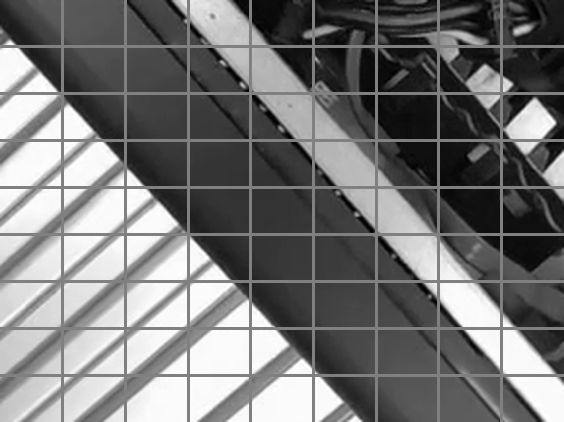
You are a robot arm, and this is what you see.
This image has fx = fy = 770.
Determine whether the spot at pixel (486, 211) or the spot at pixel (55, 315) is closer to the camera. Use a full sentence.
Weighing the spot at pixel (486, 211) against the spot at pixel (55, 315) for camera distance, the nearer is the spot at pixel (486, 211).

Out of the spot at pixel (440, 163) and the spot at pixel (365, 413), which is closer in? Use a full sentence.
Between the spot at pixel (440, 163) and the spot at pixel (365, 413), the lens is nearest to the spot at pixel (365, 413).

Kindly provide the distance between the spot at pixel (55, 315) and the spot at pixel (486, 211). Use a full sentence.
As the crow flies, the spot at pixel (55, 315) to the spot at pixel (486, 211) is 0.232 m.

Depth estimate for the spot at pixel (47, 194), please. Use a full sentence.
The estimated depth of the spot at pixel (47, 194) from the camera is 0.384 m.

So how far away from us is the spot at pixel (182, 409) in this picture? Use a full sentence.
By my estimate, the spot at pixel (182, 409) is 0.400 m from the camera.

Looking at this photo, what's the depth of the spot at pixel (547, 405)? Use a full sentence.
The spot at pixel (547, 405) is at a depth of 0.198 m.

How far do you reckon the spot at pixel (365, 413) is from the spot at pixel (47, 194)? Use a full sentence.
Between the spot at pixel (365, 413) and the spot at pixel (47, 194), the distance is 0.232 m.

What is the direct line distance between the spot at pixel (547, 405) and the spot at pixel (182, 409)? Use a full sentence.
Between the spot at pixel (547, 405) and the spot at pixel (182, 409), the distance is 0.239 m.

